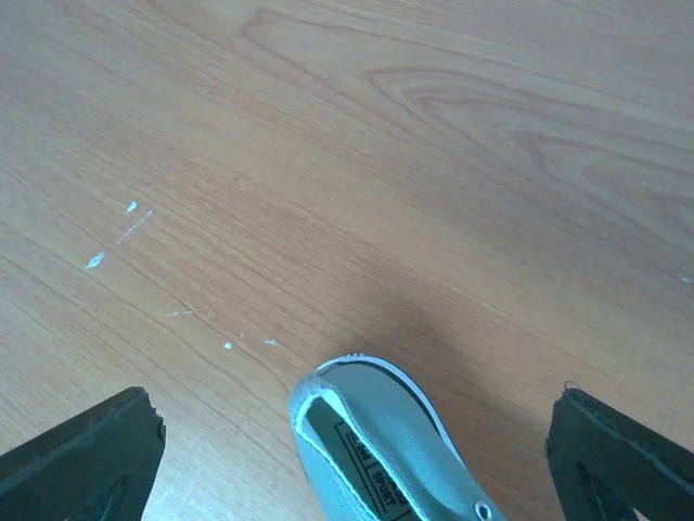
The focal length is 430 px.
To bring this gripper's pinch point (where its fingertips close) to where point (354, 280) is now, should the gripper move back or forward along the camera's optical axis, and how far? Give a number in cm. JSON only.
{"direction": "forward", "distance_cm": 13.5}

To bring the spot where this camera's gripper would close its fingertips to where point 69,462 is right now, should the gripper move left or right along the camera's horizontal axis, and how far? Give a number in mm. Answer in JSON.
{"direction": "left", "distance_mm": 44}

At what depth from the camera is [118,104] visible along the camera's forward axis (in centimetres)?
27.5

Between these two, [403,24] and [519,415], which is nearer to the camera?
[519,415]

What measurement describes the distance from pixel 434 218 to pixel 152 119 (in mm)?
188

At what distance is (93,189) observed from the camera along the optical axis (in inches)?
10.44

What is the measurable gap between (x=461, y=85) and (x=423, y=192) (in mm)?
68

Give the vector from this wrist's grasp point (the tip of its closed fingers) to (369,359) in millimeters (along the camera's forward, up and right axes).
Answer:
(102, -12, 9)

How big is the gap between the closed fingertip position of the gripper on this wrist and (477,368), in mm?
136

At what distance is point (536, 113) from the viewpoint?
233 millimetres

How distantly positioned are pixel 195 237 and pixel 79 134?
4.45 inches

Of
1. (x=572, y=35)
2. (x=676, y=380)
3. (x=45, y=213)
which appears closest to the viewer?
(x=676, y=380)

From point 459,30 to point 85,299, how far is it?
27.4 centimetres

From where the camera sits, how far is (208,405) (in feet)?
0.752

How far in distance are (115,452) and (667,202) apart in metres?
0.256

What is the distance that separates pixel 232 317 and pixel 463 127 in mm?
167

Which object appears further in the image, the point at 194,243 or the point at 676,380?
the point at 194,243

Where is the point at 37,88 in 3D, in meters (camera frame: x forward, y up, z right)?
(0.287, 0.117, -0.212)

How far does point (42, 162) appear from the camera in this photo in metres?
0.275

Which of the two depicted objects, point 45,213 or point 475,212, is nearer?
point 475,212

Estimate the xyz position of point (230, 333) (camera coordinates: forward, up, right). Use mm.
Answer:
(235, -41, -65)

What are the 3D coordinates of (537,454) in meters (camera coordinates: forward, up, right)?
(0.202, -0.093, 0.091)

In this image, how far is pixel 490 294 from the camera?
219mm

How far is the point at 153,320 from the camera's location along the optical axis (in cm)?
24.3

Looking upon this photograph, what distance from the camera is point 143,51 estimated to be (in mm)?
280

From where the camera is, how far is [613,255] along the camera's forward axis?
214 millimetres

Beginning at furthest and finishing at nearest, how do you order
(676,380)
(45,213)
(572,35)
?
1. (45,213)
2. (572,35)
3. (676,380)
